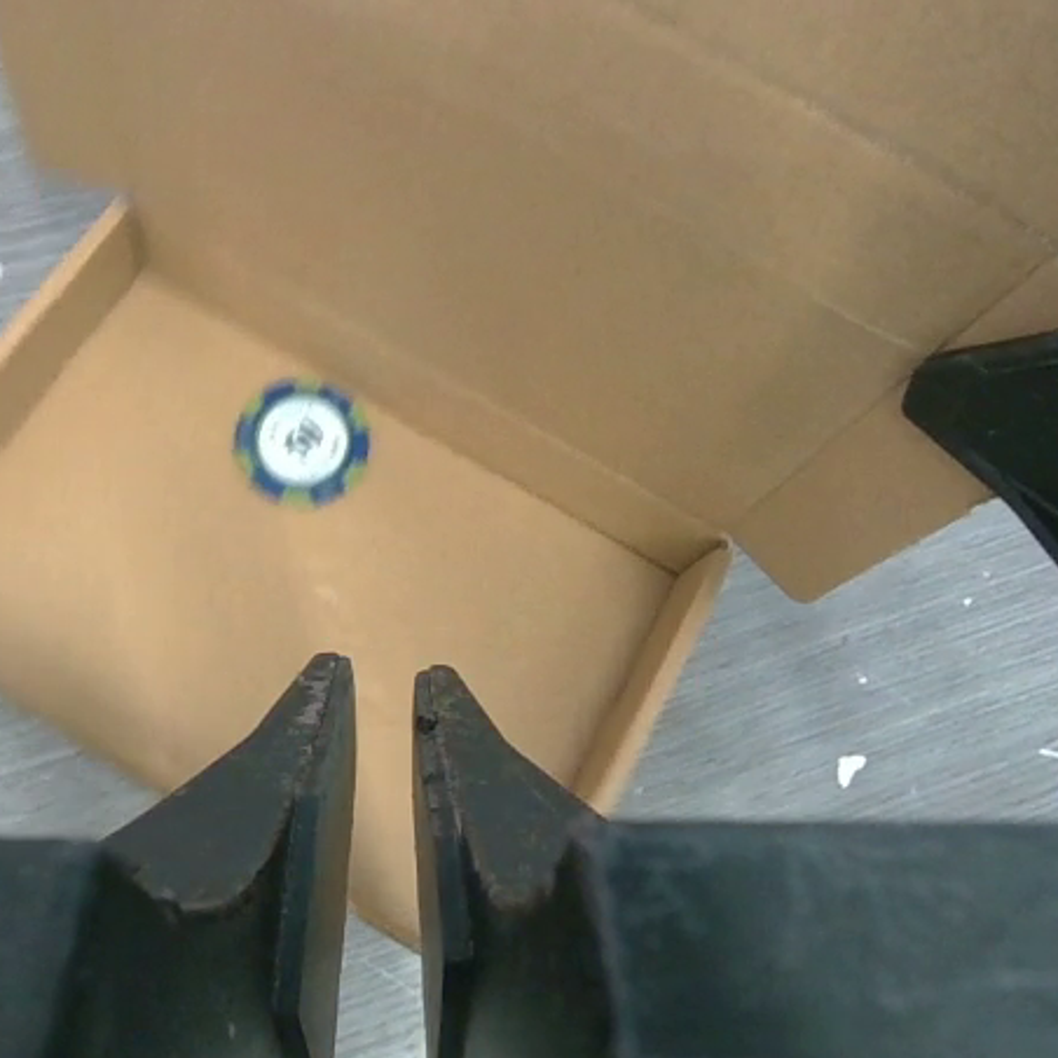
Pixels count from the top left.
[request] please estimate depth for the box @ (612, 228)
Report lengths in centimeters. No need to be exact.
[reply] 20 cm
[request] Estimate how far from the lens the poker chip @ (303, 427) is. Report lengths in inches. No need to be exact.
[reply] 12 in
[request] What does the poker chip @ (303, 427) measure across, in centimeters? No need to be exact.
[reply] 4 cm
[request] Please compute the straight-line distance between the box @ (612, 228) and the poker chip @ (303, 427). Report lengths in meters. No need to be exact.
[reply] 0.13 m
